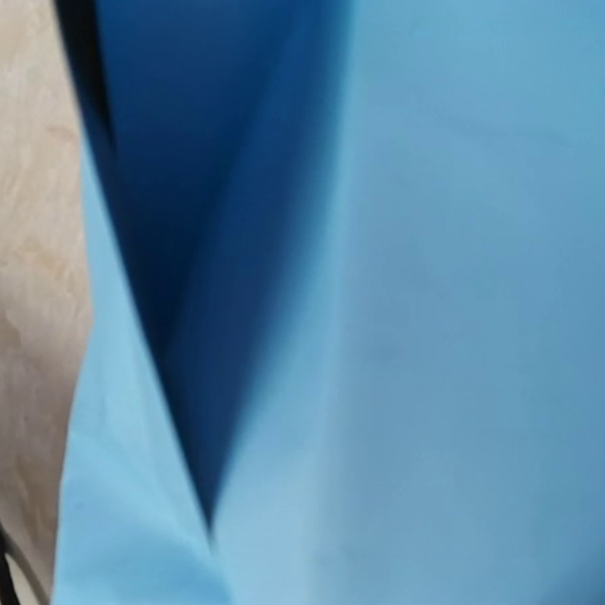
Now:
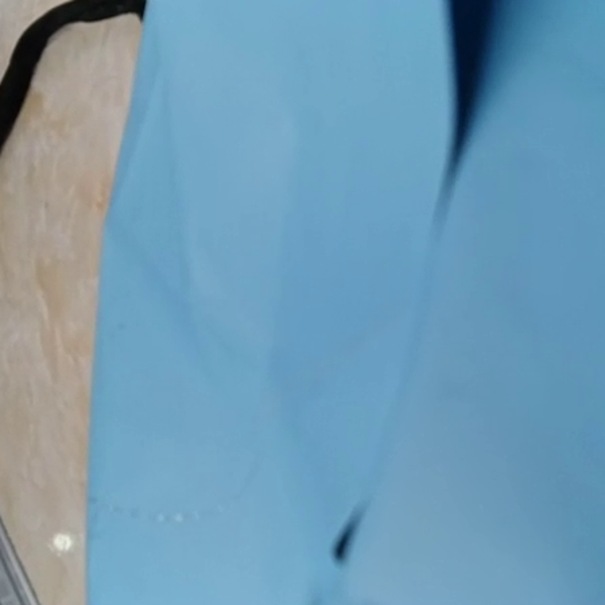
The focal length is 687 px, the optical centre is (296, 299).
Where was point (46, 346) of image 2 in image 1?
[27, 520]
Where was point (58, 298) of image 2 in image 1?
[38, 488]
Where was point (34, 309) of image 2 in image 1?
[15, 490]
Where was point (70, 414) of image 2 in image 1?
[49, 571]
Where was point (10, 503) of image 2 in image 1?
out of view
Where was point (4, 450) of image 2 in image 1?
out of view
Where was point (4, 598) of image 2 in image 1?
out of view
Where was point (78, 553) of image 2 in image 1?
out of view
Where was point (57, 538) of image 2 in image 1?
out of view
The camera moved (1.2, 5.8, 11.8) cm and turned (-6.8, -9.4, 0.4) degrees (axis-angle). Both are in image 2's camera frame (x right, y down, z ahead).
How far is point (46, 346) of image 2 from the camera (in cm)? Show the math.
Same point in image 1: (27, 520)
Lens distortion: too large to triangulate
Depth: about 25.6 cm
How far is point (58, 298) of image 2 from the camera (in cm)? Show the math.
Same point in image 1: (38, 488)
Lens distortion: too large to triangulate
Depth: about 24.8 cm
